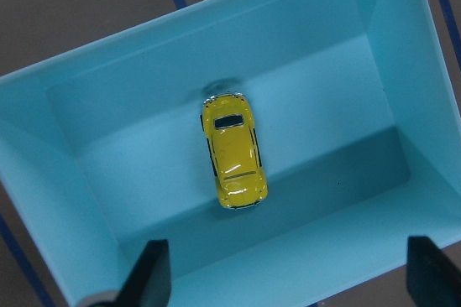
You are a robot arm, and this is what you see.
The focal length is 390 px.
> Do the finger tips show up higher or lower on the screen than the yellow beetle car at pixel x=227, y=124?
In the shot, the finger tips appear lower than the yellow beetle car at pixel x=227, y=124.
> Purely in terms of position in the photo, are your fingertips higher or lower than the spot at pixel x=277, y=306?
The fingertips are higher in the photo.
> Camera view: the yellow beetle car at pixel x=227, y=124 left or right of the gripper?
For the yellow beetle car at pixel x=227, y=124, it's left.
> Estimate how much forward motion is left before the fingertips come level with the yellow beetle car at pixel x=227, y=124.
Estimated 7.1in.
